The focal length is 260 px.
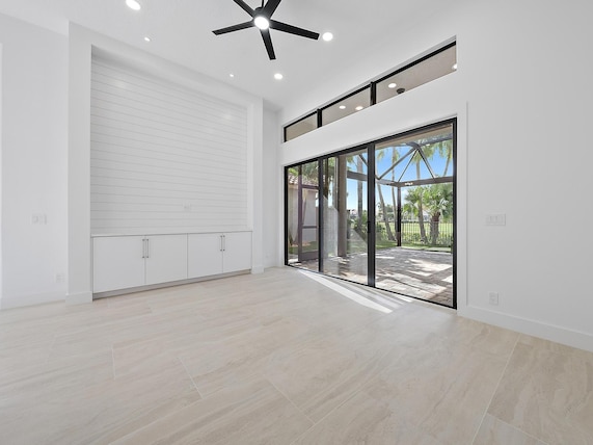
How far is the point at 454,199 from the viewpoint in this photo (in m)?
3.02

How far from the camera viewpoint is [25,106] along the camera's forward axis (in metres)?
3.41

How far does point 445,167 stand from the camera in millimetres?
3219

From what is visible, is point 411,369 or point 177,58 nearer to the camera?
point 411,369

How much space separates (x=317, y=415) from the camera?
1.45 m

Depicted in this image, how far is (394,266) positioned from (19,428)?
414 centimetres

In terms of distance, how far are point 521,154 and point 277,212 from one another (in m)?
4.50

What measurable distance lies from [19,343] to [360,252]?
4.09 meters

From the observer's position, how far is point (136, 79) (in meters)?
4.25

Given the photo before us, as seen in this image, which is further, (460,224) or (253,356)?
(460,224)

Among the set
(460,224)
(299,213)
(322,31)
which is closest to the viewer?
(460,224)

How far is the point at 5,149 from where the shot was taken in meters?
3.30

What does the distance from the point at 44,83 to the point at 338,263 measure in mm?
5081

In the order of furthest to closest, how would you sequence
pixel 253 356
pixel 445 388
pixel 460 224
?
1. pixel 460 224
2. pixel 253 356
3. pixel 445 388

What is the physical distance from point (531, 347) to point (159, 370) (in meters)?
3.02

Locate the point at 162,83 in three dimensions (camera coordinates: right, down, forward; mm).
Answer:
(-2262, -2355, 4475)

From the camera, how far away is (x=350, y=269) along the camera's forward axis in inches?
185

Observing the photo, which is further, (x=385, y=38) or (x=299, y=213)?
(x=299, y=213)

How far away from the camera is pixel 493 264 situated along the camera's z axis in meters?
2.60

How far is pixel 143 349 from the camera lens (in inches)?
87.2

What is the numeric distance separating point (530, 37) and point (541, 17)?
17 cm

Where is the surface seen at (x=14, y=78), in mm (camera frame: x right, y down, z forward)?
(-3513, -1793, 3361)

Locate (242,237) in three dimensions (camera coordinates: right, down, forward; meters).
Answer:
(-1.04, 0.30, 5.08)
